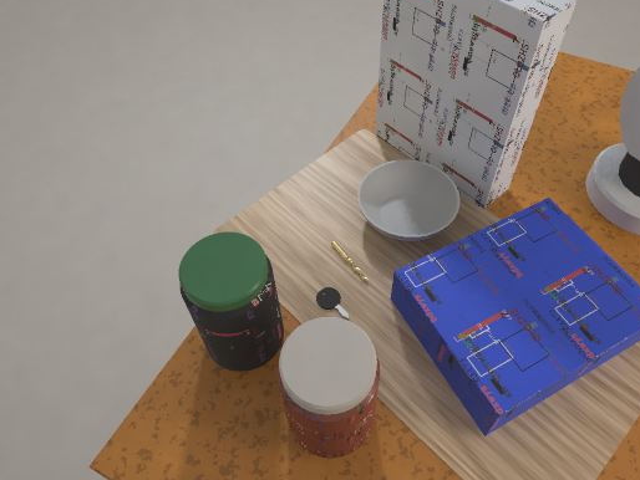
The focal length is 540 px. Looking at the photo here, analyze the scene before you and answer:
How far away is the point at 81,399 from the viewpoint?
1327 mm

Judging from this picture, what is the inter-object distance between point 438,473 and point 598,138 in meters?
0.532

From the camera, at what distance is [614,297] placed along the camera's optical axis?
0.540m

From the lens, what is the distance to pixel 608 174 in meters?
0.673

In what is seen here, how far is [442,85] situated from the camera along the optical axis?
61.6cm

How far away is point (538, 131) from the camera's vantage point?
0.774m

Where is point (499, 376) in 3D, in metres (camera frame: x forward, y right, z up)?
(0.497, 0.167, -0.126)

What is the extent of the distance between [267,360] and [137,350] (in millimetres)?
936

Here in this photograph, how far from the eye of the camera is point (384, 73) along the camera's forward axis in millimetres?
687

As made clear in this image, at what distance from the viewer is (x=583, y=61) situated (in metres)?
0.867

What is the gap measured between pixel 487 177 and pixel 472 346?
0.230 meters

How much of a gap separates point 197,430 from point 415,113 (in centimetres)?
45.1

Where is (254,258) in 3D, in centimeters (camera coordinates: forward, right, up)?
(48.7, -5.9, -1.6)

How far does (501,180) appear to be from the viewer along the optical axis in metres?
0.666

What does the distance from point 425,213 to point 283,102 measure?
1.374 meters

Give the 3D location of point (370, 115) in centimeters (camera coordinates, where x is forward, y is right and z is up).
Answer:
(80.7, 7.7, 19.0)

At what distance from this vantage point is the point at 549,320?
1.733 ft
